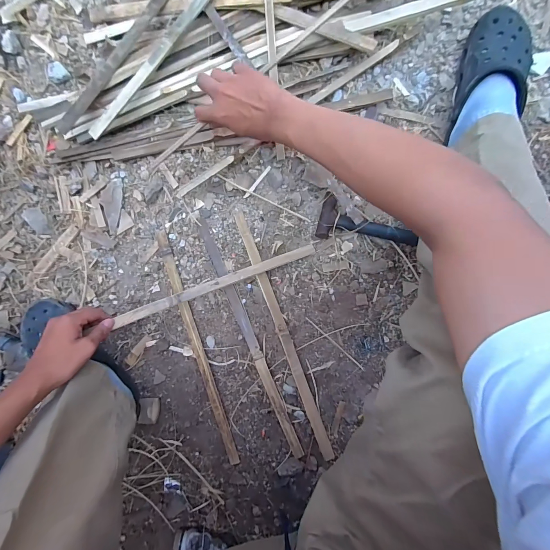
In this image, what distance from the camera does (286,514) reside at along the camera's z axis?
0.599 metres

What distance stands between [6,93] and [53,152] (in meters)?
0.146

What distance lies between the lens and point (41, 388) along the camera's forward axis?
374 millimetres

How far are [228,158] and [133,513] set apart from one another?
743 mm

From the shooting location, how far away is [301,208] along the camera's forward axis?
1.989 ft

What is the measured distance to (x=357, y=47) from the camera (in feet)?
1.728

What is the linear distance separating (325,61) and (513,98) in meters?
0.313

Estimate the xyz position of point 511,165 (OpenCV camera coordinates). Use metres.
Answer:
(0.285, -0.132, 0.378)

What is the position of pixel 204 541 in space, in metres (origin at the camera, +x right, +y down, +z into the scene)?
(-0.148, 0.560, 0.597)

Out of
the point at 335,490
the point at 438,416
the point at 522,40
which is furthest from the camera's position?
the point at 522,40

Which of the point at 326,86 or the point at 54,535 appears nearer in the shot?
the point at 54,535

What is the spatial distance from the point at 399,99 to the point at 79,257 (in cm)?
69.6

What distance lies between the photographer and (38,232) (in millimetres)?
583

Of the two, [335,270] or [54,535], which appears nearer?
[54,535]

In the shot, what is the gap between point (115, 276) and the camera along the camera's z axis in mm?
598

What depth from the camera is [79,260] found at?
589mm

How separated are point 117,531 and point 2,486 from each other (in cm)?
12.9

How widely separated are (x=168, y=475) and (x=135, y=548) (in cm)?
18.2

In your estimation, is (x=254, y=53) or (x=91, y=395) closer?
(x=91, y=395)

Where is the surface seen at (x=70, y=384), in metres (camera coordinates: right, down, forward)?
(-0.292, 0.156, 0.410)

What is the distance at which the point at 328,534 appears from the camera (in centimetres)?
40.0

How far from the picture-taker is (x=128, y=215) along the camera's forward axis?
0.597 meters

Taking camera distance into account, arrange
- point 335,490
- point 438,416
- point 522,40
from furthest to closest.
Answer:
point 522,40 > point 335,490 > point 438,416
